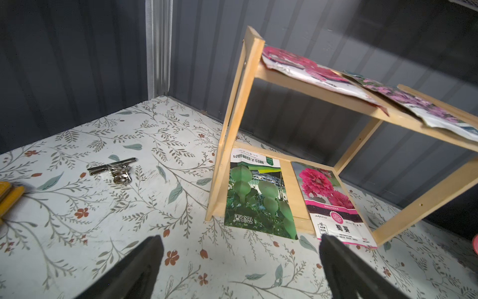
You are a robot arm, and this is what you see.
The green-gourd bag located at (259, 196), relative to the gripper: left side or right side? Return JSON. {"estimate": "right"}
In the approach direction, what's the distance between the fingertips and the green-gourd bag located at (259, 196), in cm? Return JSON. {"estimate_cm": 16}
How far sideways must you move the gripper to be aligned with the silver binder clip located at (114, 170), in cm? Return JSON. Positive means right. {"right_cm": -20}
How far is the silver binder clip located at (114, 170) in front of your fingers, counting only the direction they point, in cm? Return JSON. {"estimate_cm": 16}
